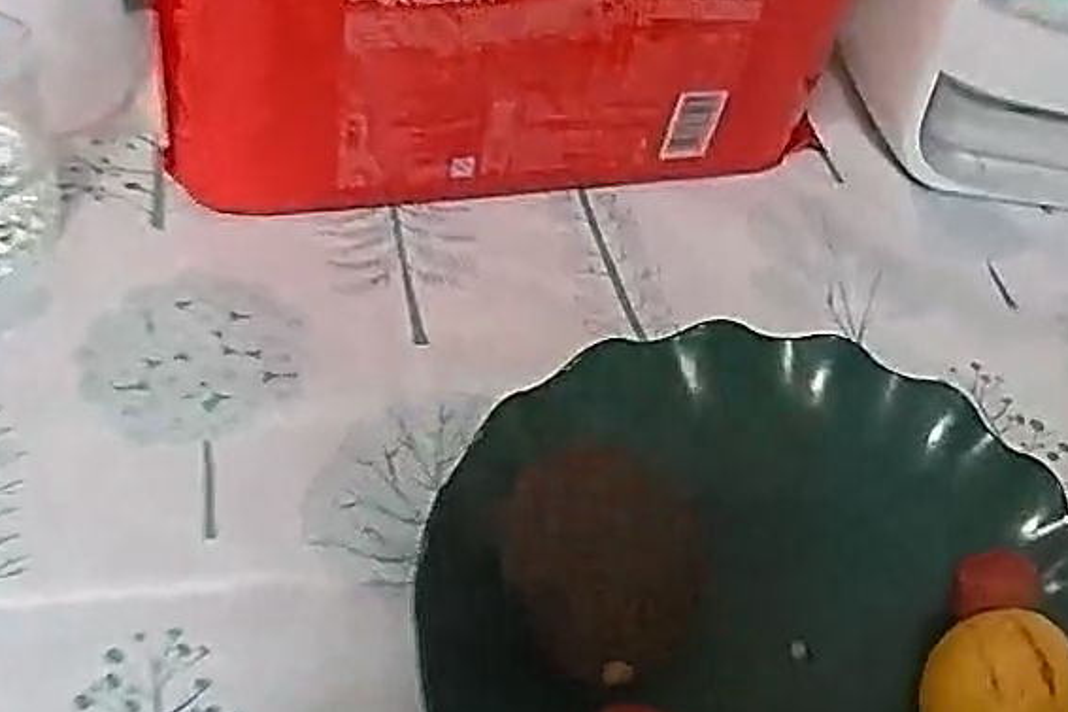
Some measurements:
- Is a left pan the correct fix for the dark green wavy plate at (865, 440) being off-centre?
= no
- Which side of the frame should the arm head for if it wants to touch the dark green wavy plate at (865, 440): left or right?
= right
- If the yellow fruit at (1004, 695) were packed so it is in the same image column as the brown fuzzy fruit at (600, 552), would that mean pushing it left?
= yes
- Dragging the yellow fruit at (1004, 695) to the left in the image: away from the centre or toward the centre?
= toward the centre
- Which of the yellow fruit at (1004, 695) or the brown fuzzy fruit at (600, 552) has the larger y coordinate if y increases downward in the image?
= the yellow fruit
